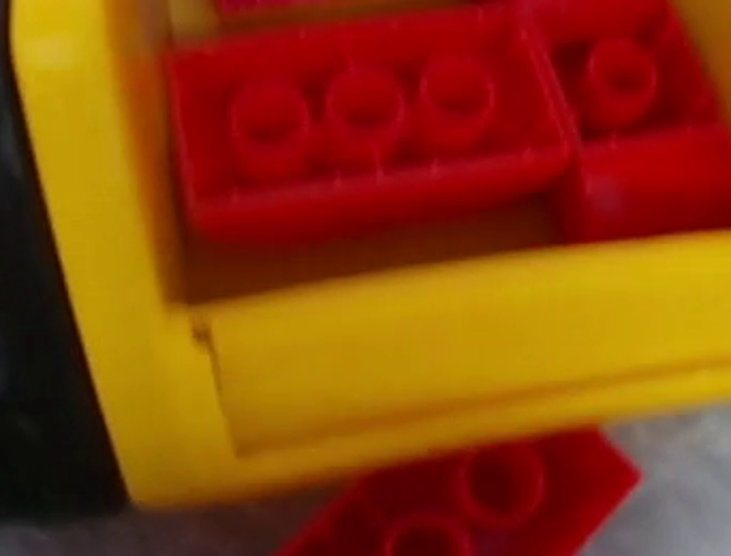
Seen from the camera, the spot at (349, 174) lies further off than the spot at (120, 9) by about 1.8 inches.
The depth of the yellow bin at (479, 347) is 4.5 inches.
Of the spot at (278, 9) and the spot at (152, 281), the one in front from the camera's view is the spot at (152, 281).
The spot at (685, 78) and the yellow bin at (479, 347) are 3.0 inches apart.
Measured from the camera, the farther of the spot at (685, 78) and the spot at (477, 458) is the spot at (685, 78).
